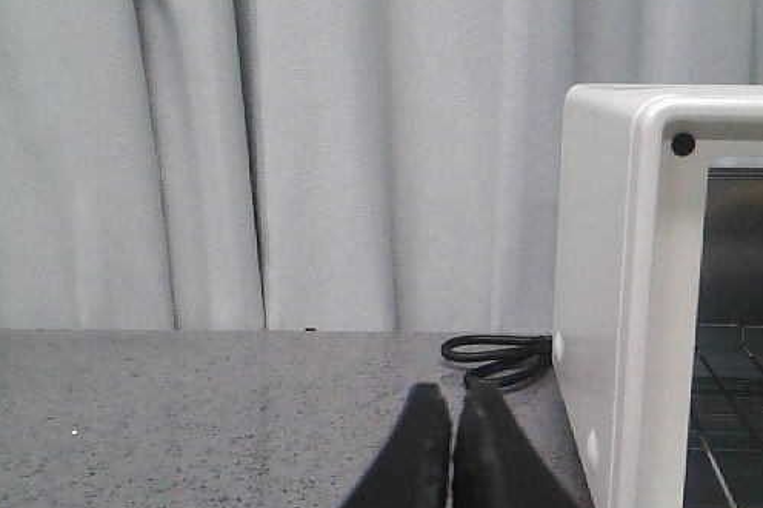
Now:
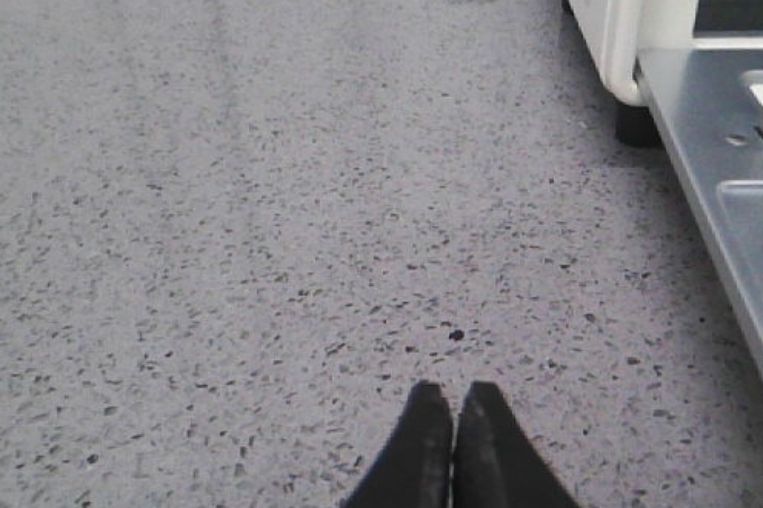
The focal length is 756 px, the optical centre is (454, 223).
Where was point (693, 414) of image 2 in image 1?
out of view
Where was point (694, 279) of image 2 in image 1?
out of view
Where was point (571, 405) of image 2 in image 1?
out of view
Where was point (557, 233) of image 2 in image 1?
out of view
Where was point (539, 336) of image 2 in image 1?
out of view
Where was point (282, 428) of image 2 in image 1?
out of view
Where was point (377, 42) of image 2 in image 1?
hidden
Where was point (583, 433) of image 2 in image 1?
out of view
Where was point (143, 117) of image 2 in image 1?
out of view
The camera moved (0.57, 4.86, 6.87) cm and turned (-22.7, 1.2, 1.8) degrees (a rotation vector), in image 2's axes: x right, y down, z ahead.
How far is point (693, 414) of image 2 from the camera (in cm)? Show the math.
In image 1: out of view, so can't triangulate
Estimated depth ≈ 17.4 cm
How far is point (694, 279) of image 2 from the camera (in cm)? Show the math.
In image 1: out of view, so can't triangulate
Estimated depth ≈ 21.3 cm
